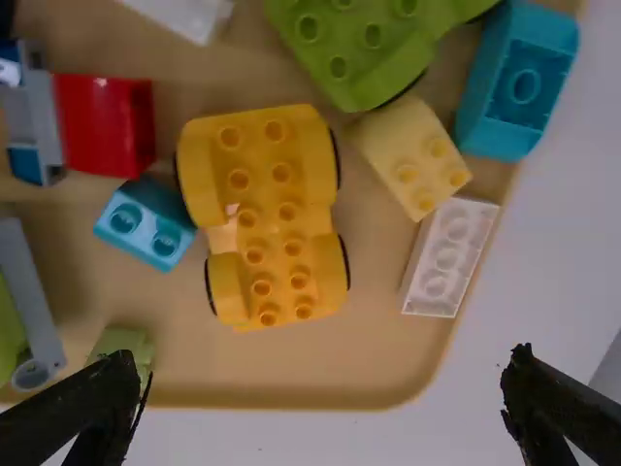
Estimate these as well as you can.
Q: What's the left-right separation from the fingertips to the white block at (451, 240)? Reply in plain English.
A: Looks like 6.4 cm to the right.
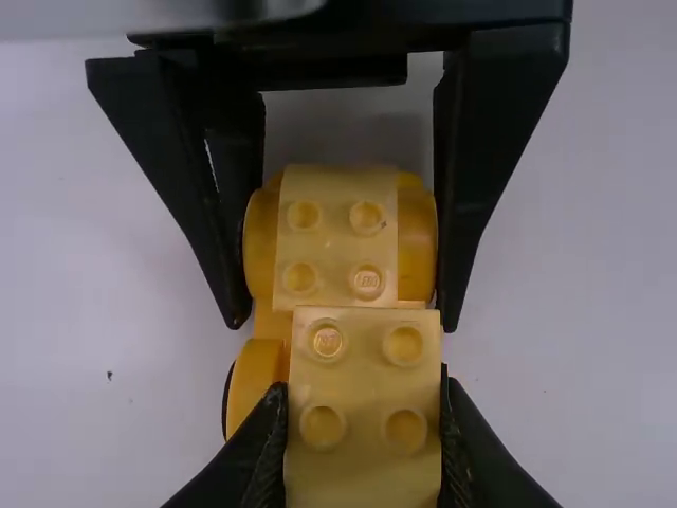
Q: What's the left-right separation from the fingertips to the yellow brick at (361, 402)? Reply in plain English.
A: Looks like 0.2 cm to the right.
